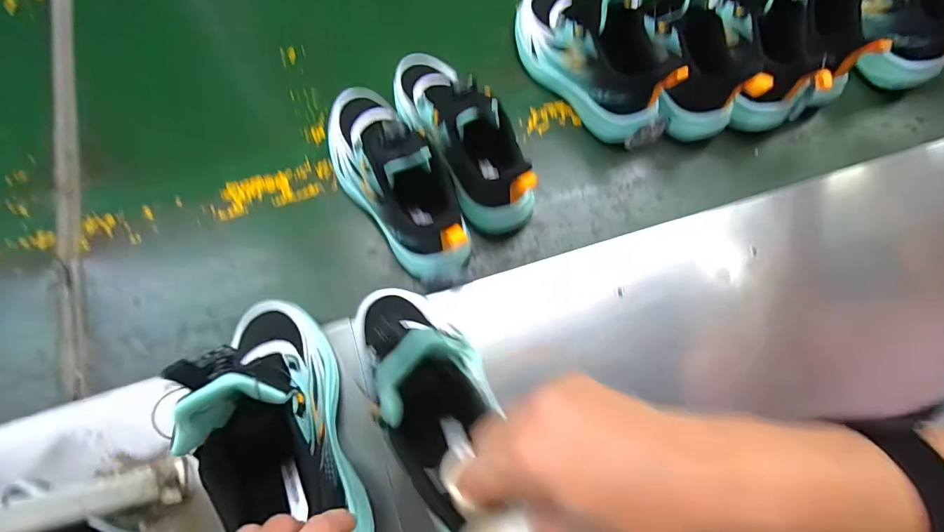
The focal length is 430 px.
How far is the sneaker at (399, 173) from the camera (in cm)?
41.0
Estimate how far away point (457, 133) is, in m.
0.391
